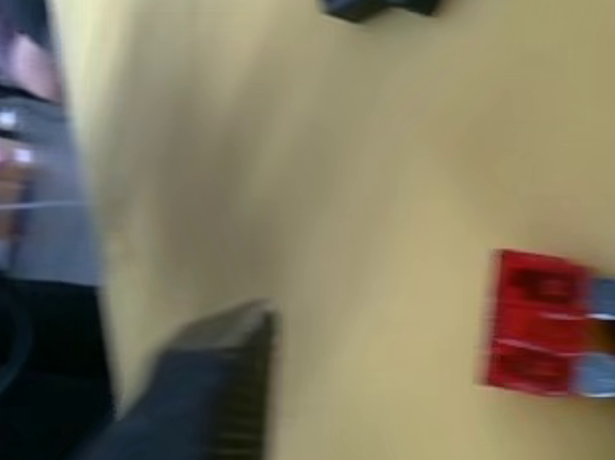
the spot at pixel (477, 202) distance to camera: 0.116 m.
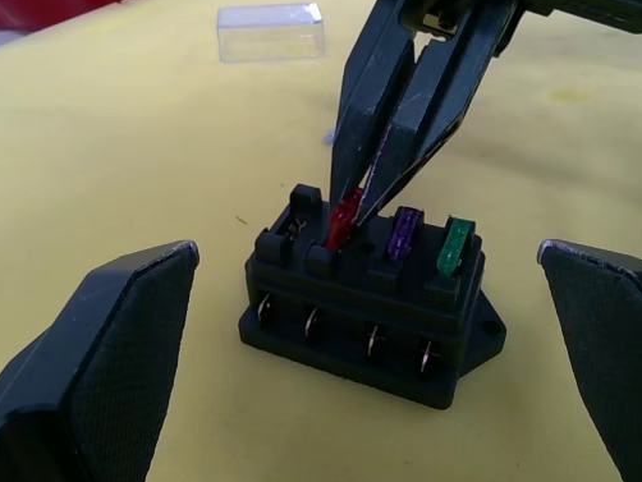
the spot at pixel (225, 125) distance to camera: 0.257 m.
